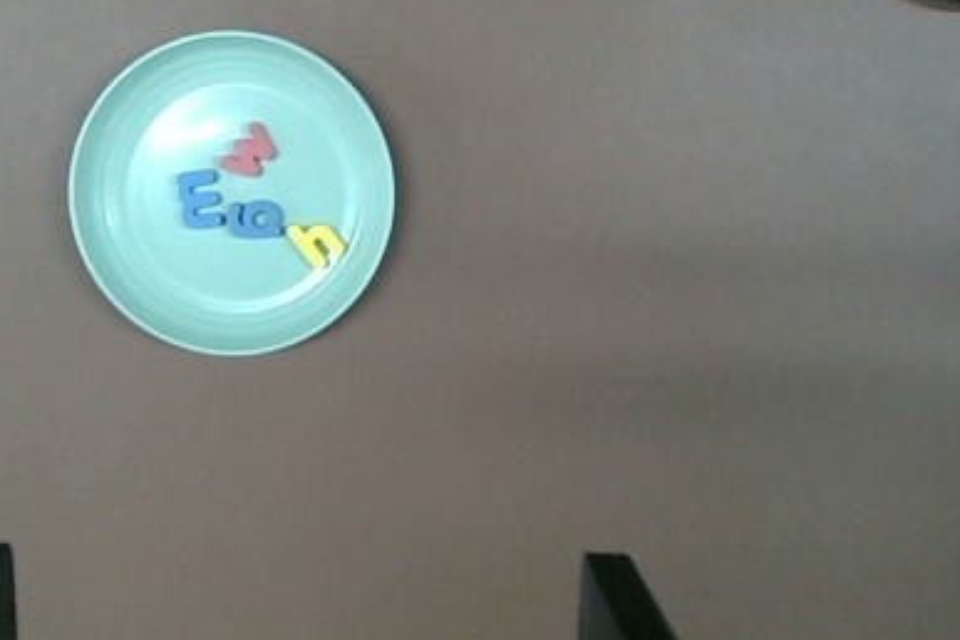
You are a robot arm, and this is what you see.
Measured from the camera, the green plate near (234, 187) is 61.0 centimeters away.
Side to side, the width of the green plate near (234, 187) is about 19.9 centimeters.
